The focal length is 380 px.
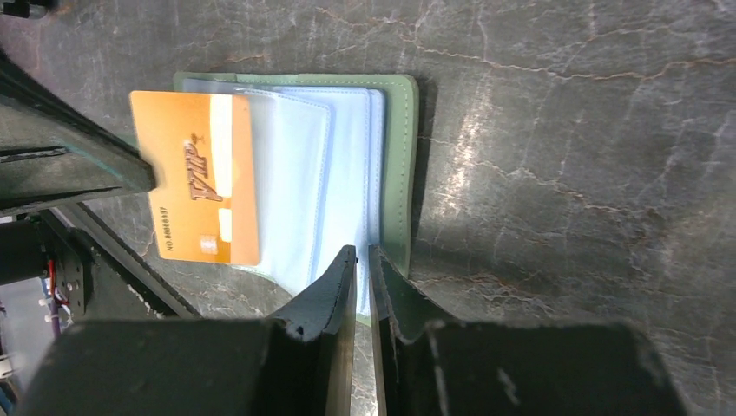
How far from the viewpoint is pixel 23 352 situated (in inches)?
23.18

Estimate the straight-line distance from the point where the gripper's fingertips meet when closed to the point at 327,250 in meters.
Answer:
0.022

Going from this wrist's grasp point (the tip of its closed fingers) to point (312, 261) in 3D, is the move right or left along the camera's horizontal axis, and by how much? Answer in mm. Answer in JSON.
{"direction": "left", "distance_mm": 23}

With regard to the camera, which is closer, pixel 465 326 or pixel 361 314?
pixel 465 326

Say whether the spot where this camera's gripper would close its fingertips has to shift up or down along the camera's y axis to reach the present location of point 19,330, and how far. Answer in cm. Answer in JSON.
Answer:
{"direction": "down", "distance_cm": 17.3}

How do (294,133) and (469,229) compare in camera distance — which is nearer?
(469,229)

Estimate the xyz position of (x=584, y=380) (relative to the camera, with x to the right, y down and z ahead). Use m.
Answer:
(0.018, 0.014, 0.030)

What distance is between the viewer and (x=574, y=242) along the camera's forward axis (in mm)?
114

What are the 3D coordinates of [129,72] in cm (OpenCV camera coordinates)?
(-16.5, -9.6, 25.9)

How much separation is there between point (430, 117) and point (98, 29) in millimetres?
282

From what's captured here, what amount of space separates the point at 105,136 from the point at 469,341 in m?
0.195

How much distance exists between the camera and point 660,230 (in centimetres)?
10.2

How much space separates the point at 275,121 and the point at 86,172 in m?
0.090

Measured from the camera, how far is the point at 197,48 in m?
0.209

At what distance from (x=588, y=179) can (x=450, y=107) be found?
0.162ft

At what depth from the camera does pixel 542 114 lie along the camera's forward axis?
0.114 m

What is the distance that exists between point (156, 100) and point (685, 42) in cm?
18.7

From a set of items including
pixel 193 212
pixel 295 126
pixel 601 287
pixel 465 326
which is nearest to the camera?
pixel 465 326

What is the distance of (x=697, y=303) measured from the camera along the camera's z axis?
0.327 ft

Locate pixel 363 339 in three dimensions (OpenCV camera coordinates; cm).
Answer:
(-0.1, 5.9, 17.1)

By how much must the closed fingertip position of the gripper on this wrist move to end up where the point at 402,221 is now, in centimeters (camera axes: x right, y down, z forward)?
(1.5, -1.3, -0.6)

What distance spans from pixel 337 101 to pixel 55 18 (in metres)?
0.331

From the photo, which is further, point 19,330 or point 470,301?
point 19,330

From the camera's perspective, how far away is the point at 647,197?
0.102 m

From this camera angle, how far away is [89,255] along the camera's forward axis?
35.6 centimetres

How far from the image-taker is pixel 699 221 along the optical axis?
0.097 m

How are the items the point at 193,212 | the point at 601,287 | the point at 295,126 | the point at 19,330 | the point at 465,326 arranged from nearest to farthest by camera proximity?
1. the point at 465,326
2. the point at 601,287
3. the point at 295,126
4. the point at 193,212
5. the point at 19,330
